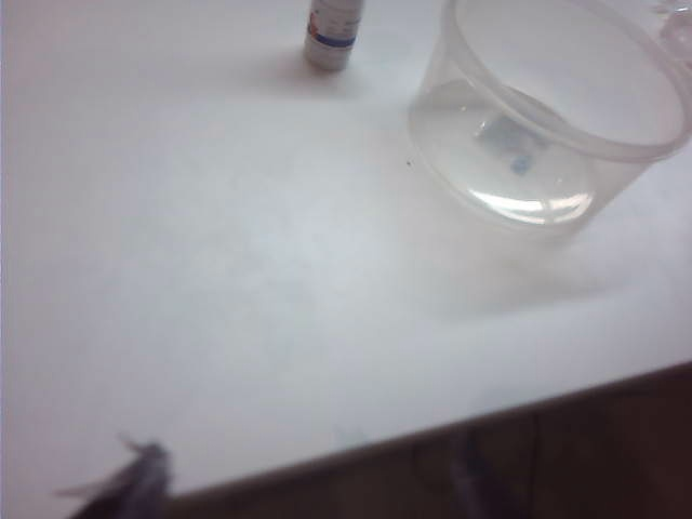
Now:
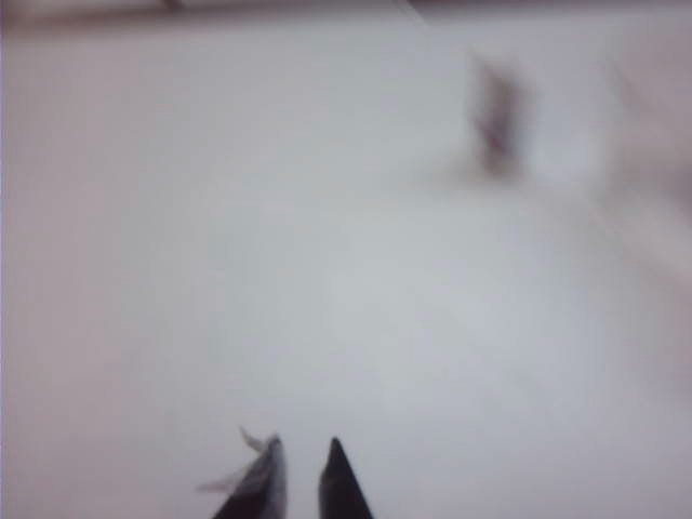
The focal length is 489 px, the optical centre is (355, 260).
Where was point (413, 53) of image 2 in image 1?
out of view
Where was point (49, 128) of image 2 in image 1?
out of view
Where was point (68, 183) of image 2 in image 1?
out of view
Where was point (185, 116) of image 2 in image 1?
out of view
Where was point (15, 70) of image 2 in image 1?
out of view
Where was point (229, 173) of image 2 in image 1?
out of view
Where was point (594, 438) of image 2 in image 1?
[355, 351]
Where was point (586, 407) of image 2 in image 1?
[355, 321]
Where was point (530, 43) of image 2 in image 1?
out of view
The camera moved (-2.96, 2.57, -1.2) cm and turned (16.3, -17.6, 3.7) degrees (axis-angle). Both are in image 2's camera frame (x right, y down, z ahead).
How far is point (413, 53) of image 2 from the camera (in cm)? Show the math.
Same point in image 1: out of view, so can't triangulate
Depth by eye ≈ 52.9 cm
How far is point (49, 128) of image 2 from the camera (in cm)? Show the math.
Same point in image 1: out of view, so can't triangulate
Depth by eye ≈ 42.1 cm
